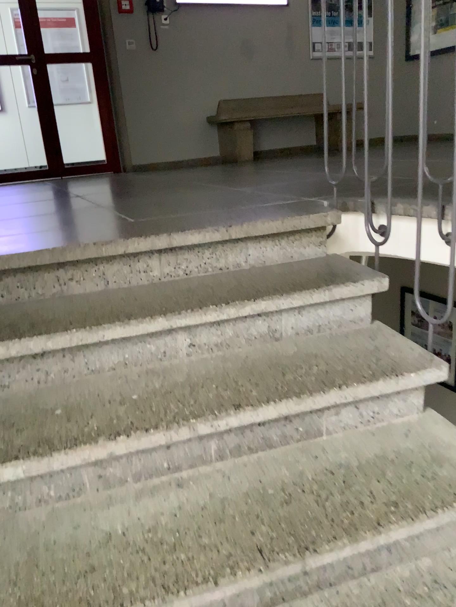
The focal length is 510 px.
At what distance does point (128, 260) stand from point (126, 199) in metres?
1.09

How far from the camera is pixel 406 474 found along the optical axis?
1191 millimetres

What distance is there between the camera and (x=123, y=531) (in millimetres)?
1086

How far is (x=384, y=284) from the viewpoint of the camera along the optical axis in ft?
5.28

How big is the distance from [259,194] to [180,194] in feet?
1.50

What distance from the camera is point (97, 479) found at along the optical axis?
1190 mm

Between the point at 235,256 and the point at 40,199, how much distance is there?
1.75m

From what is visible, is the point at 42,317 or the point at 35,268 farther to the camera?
the point at 35,268

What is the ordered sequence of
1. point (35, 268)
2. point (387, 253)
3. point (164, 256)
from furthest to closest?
point (387, 253), point (164, 256), point (35, 268)

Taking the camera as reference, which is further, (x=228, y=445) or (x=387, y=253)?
(x=387, y=253)

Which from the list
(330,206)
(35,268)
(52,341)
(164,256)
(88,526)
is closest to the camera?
(88,526)

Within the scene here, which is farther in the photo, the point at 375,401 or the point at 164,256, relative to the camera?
the point at 164,256

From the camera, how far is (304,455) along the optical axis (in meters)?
1.29

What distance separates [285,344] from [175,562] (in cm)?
71

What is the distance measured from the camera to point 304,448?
1311mm

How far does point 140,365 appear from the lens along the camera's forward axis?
57.1 inches

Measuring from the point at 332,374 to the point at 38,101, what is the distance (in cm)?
431

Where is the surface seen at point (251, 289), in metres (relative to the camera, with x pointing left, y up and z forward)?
(-0.08, 0.02, 1.62)

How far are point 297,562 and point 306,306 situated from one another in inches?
28.7

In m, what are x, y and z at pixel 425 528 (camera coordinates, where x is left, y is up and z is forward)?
(-0.42, -0.49, 1.07)

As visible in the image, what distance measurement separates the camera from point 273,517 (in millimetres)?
1098

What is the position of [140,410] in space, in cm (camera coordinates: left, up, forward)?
(21, -28, 124)

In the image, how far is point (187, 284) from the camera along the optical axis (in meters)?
1.65
